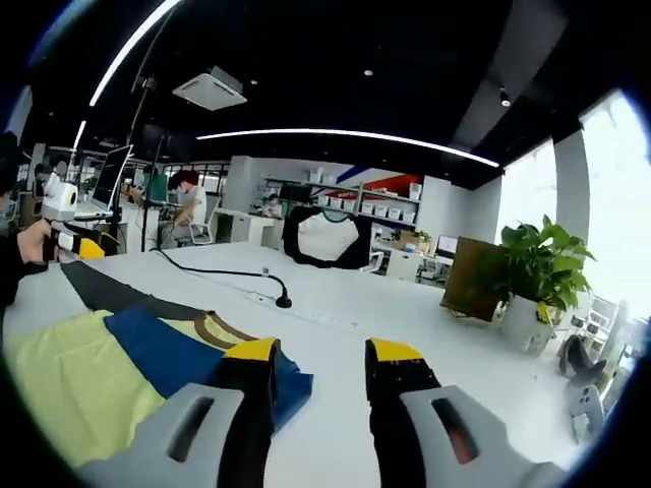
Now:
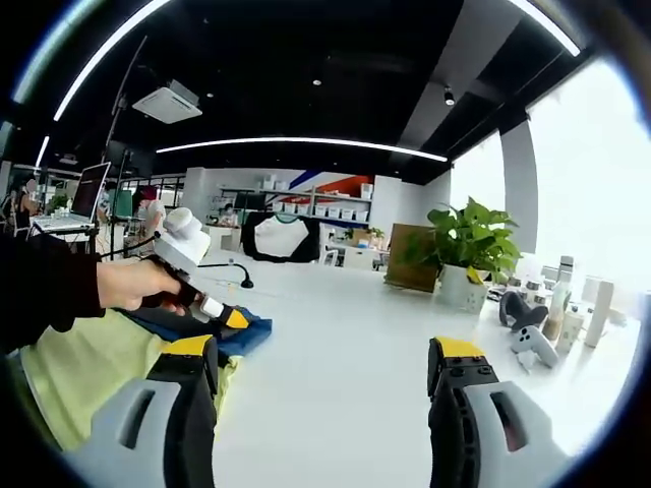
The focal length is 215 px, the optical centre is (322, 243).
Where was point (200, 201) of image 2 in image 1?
[244, 190]
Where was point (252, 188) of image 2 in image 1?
[298, 180]
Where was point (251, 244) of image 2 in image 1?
[294, 243]
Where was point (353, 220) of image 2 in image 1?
[400, 220]
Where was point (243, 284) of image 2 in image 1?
[279, 301]
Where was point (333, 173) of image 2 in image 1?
[381, 170]
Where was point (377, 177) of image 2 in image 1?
[427, 177]
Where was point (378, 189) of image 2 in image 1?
[427, 190]
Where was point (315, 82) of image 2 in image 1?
[366, 73]
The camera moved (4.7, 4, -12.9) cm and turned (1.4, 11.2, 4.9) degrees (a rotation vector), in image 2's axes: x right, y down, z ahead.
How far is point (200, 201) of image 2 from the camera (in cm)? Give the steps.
Match in image 1: (244, 190)
Lens distortion: too large to triangulate
Estimated depth ≈ 545.7 cm
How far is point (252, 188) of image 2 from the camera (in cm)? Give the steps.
Match in image 1: (298, 180)
Lens distortion: small
Without the rotation = (298, 180) rotated by (-1.4, -11.2, -4.9) degrees = (249, 187)
Disparity in x = 249 - 252 = -3 px, too small to triangulate
Estimated depth ≈ 547.1 cm
